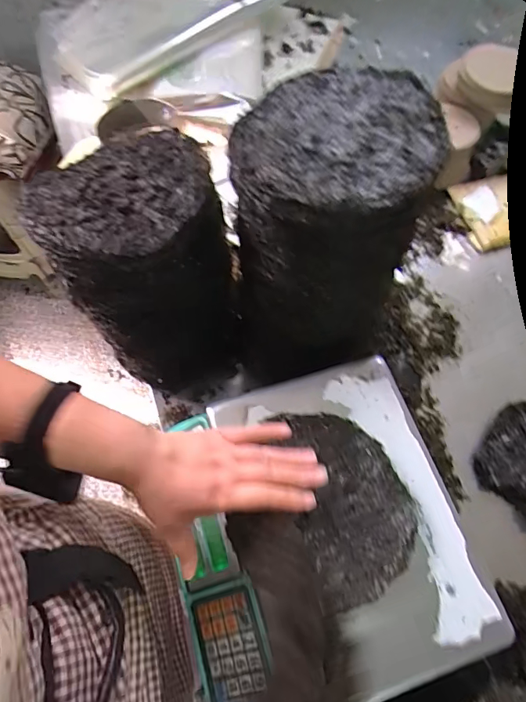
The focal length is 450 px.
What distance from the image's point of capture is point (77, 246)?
0.440 meters

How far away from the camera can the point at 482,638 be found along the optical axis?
44.4 centimetres

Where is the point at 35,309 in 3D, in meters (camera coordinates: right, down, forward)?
(-0.739, -0.136, 1.472)

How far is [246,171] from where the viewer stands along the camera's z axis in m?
0.432

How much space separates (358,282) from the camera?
498 millimetres

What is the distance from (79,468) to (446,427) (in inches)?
22.48

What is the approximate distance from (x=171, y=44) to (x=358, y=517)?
3.290ft

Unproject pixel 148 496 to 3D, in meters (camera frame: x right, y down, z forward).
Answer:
(-0.102, 0.129, 0.402)

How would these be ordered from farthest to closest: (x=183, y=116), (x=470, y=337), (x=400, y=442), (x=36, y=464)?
(x=183, y=116)
(x=470, y=337)
(x=400, y=442)
(x=36, y=464)

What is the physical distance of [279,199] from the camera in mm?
417

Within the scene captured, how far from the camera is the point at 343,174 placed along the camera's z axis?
0.422 m

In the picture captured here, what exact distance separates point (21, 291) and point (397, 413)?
1372 millimetres

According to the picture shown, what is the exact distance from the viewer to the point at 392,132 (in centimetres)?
43.9

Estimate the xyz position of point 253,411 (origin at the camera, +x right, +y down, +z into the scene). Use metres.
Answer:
(-0.011, 0.071, 0.530)

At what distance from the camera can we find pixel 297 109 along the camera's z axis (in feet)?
1.516

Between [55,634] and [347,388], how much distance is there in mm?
373

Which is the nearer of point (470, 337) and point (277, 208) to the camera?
point (277, 208)

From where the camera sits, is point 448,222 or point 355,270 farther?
point 448,222

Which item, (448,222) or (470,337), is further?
(448,222)

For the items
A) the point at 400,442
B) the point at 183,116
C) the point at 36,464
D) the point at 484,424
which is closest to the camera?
the point at 36,464

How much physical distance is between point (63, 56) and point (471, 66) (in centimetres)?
87.4

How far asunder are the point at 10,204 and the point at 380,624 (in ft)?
4.045

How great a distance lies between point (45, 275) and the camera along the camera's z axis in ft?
4.660
